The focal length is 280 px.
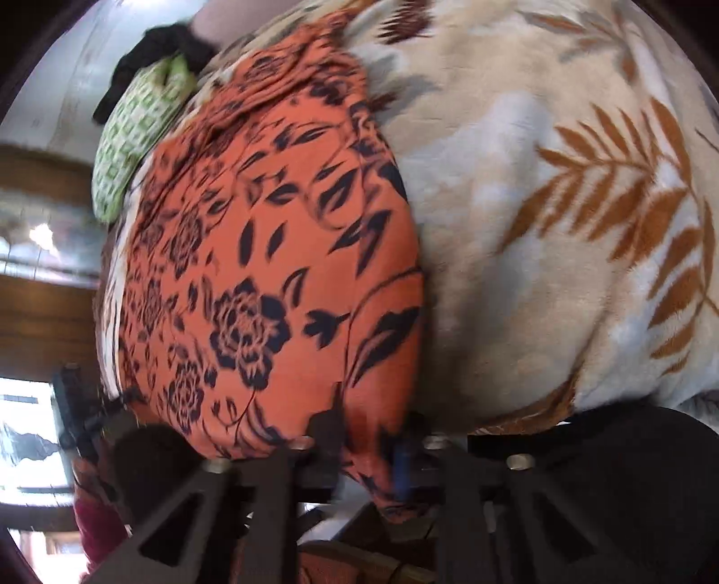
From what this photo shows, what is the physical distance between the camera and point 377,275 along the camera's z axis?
0.345 feet

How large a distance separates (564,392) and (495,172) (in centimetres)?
11.2

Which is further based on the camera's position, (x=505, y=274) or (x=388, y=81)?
(x=388, y=81)

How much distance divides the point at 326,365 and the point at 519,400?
0.103 metres

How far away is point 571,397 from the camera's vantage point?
0.105 metres

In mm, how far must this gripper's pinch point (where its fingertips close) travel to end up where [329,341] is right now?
35

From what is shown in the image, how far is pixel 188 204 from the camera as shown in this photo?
25.4 centimetres

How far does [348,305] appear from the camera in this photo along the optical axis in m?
0.143

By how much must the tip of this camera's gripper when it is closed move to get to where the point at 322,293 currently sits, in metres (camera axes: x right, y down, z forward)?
(-0.024, -0.049, 0.021)

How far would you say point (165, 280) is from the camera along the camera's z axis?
10.14 inches

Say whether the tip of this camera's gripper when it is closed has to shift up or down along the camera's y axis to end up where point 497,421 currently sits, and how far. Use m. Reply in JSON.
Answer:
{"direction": "down", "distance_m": 0.019}

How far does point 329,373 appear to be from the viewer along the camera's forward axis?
14.7cm

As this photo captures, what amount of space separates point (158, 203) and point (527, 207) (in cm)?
46.6

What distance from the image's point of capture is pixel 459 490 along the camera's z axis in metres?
0.059

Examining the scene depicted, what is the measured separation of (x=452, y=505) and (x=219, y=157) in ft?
1.143

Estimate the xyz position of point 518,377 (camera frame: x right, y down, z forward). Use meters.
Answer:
(0.074, 0.030, 0.115)

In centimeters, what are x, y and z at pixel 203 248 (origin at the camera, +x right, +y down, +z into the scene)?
(-14.8, -6.2, 21.7)

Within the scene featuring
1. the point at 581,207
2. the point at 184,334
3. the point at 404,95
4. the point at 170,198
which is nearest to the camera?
the point at 581,207

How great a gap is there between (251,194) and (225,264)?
5.9 cm

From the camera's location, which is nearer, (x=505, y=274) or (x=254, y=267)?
(x=505, y=274)

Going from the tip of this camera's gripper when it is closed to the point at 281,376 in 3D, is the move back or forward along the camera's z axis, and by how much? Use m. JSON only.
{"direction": "forward", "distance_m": 0.036}

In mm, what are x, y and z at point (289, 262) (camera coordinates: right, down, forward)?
(-46, -33, 162)

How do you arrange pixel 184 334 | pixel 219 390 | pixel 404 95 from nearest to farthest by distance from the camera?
1. pixel 404 95
2. pixel 219 390
3. pixel 184 334

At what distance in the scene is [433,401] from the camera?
13.4cm

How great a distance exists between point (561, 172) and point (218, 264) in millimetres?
242

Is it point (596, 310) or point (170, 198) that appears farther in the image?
point (170, 198)

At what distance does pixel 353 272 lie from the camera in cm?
14.2
